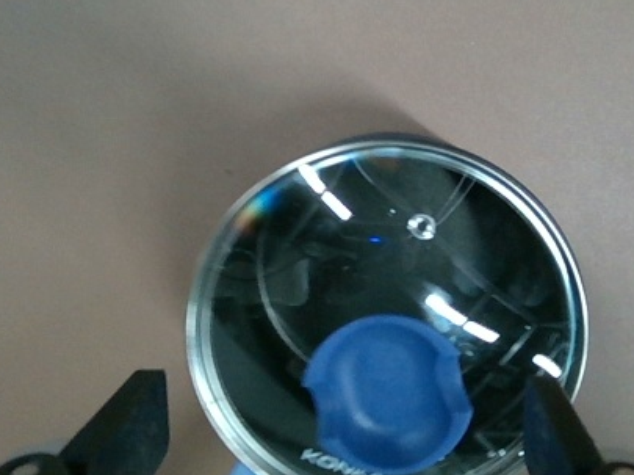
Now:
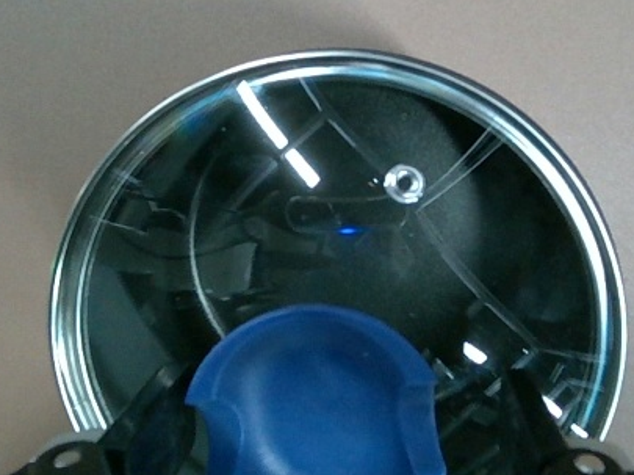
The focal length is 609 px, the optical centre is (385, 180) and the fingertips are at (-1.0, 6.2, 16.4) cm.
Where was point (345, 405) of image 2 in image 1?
[403, 378]
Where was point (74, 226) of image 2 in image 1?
[200, 282]
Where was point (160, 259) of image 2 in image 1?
[239, 281]
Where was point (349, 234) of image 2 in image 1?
[377, 242]
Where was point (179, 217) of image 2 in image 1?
[247, 253]
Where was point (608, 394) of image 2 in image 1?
[580, 349]
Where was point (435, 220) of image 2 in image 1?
[445, 237]
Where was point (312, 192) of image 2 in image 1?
[347, 220]
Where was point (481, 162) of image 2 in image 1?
[473, 192]
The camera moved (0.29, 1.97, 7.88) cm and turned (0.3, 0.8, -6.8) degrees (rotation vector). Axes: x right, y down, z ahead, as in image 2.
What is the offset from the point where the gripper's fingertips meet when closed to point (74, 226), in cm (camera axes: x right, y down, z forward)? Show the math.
In image 1: (200, 282)
Lens distortion: small
Corrected for the turn = (200, 282) rotated by (-0.3, -0.8, 6.8) degrees = (179, 262)
Parallax in x = 179 - 74 = 105 px
Pixels from centre = 179 - 385 = -206 px
Depth = (focal length * move right - pixels from centre * move ahead) / parallax = (609 * 0.29 - (-206) * 7.88) / 105 = (176.61 - (-1623.28)) / 105 = 1799.89 / 105 = 17.1 cm
Right of the camera = (x - centre x) * depth / focal length = (74 - 385) * 17.1 / 609 = -8.7 cm
Down from the camera = (y - centre y) * depth / focal length = (226 - 180) * 17.1 / 609 = 1.3 cm
From the fingertips = (right, down, depth) - fingertips = (-8.7, 1.3, 17.1) - (-1.0, 6.2, 16.4) = (-7.7, -4.9, 0.7) cm
Between the fingers? no
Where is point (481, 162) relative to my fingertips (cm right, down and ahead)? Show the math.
In image 1: (473, 192)
Lens distortion: small
Corrected for the turn = (473, 192) rotated by (-0.3, -0.8, 6.8) degrees = (462, 205)
Parallax in y = 205 - 162 = 43 px
Pixels from centre = 205 - 180 = 25 px
Depth = (focal length * move down - pixels from centre * move ahead) / parallax = (609 * 1.97 - 25 * 7.88) / 43 = (1199.73 - 197) / 43 = 1002.73 / 43 = 23.3 cm
Right of the camera = (x - centre x) * depth / focal length = (481 - 385) * 23.3 / 609 = 3.7 cm
Down from the camera = (y - centre y) * depth / focal length = (162 - 180) * 23.3 / 609 = -0.7 cm
From the fingertips = (right, down, depth) - fingertips = (3.7, -0.7, 23.3) - (-1.0, 6.2, 16.4) = (4.7, -6.9, 6.9) cm
Between the fingers? no
